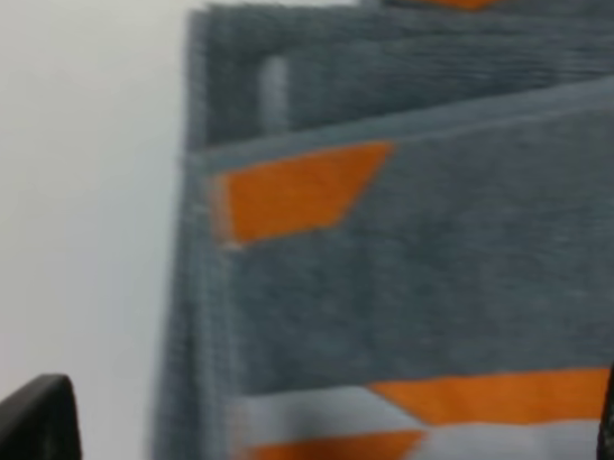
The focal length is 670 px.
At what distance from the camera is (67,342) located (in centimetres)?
22.0

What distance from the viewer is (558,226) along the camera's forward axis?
193 mm

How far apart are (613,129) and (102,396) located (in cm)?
17.4

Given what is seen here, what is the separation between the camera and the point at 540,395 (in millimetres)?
198

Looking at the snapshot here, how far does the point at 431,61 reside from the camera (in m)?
0.190

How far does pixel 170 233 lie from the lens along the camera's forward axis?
210 mm

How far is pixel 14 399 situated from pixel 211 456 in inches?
4.81

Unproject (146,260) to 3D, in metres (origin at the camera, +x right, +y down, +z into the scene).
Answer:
(-0.050, 0.010, 0.212)

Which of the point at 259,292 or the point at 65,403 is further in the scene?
the point at 259,292

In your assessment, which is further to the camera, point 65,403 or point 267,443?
point 267,443

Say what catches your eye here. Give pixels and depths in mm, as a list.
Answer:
- towel (427, 256): 200 mm

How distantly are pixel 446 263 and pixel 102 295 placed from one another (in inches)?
4.24

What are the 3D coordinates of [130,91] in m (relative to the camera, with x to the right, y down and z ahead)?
(-0.052, -0.041, 0.204)

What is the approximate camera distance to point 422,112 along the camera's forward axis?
0.632 ft

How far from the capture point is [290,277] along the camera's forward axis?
0.207 metres

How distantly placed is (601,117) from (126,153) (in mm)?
136

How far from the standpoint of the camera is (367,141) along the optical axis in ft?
0.642
